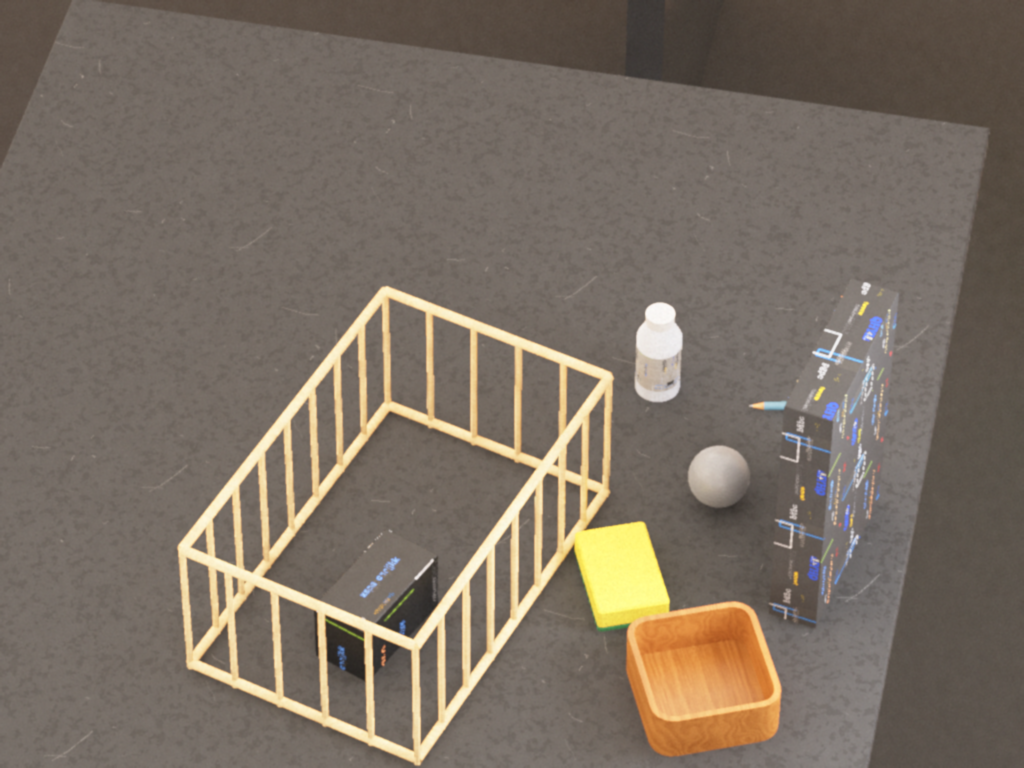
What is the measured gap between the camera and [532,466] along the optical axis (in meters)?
4.457

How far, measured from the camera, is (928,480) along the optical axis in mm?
5677

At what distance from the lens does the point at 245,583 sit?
4338mm

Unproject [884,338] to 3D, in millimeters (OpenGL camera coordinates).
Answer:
(367, 45, -4210)

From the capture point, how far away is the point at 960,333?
231.00 inches

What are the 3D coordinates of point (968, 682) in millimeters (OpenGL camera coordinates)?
(581, -380, -5436)

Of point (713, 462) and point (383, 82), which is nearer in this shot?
point (713, 462)

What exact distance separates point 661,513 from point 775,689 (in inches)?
11.98

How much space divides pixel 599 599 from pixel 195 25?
39.80 inches

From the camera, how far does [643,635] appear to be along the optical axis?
13.975ft

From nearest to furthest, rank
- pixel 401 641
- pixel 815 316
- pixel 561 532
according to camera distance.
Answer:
pixel 401 641
pixel 561 532
pixel 815 316

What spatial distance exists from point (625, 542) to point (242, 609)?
1.295 ft

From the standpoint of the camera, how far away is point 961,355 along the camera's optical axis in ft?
19.155

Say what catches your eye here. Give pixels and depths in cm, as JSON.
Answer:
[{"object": "bin", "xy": [703, 679], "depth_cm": 426.0}, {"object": "bottle", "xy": [658, 355], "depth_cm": 447.8}]

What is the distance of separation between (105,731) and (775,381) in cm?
83.5

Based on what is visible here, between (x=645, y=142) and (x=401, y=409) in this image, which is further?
(x=645, y=142)

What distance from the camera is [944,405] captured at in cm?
577.3

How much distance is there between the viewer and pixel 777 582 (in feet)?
14.058
